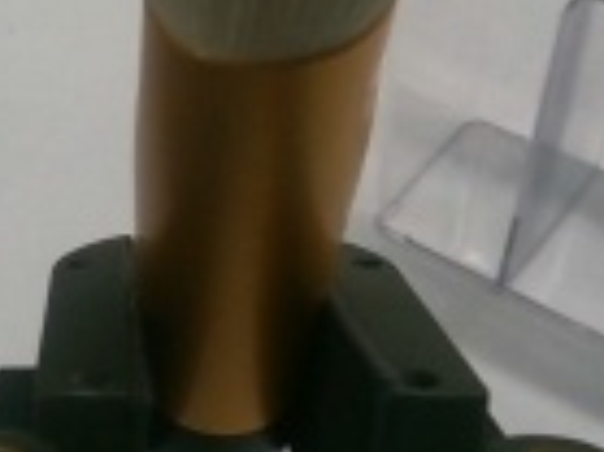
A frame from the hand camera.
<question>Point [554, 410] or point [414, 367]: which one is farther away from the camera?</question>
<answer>point [554, 410]</answer>
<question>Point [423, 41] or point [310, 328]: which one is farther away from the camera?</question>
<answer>point [423, 41]</answer>
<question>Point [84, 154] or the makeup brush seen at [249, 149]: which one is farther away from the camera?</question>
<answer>point [84, 154]</answer>
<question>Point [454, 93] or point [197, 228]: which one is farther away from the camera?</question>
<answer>point [454, 93]</answer>
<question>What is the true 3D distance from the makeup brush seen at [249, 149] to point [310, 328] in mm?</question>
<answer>24 mm</answer>
